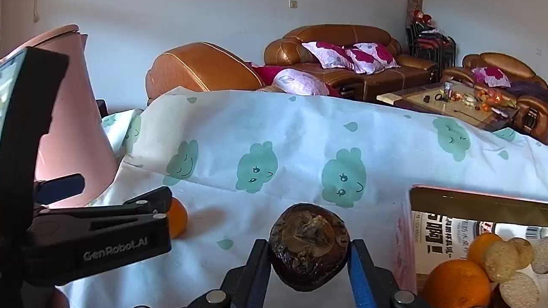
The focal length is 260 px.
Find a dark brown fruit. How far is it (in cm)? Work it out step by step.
Position in the image: (307, 238)
Edge pixels: (277, 274), (338, 216)
Apparent size = √((338 − 277)² + (274 − 216)²) = 84 px
True size ≈ 3.8 cm
Depth = focal length × true size / apparent size = 260 × 3.8 / 84 = 11.8 cm
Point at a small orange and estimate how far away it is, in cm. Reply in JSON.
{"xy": [456, 286], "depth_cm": 12.6}
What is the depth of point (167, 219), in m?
0.120
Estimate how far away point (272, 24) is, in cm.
235.0
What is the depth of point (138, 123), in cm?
30.8
